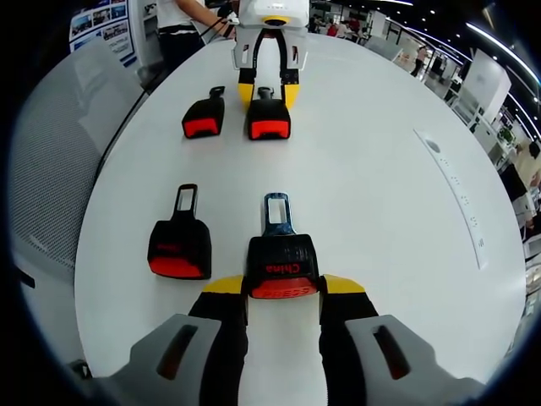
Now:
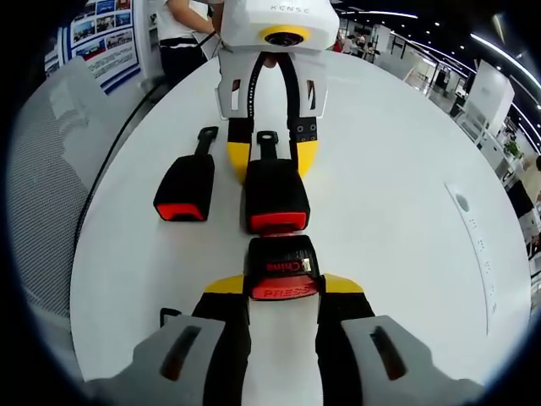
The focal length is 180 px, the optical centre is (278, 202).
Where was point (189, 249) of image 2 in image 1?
[205, 152]
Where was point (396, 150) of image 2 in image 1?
[370, 104]
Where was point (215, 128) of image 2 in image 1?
[223, 87]
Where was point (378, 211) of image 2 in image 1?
[349, 135]
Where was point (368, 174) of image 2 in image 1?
[343, 114]
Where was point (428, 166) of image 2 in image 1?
[401, 118]
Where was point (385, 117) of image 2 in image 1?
[365, 83]
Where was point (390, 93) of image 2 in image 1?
[374, 69]
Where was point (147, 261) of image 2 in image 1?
[169, 166]
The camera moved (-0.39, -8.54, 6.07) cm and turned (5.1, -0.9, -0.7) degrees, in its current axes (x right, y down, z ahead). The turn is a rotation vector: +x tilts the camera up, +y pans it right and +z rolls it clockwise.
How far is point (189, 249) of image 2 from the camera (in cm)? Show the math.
Match in image 1: (205, 152)
Lens distortion: too large to triangulate
Estimated depth ≈ 14.3 cm
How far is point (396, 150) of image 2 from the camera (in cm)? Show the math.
Match in image 1: (370, 104)
Lens distortion: too large to triangulate
Estimated depth ≈ 25.3 cm
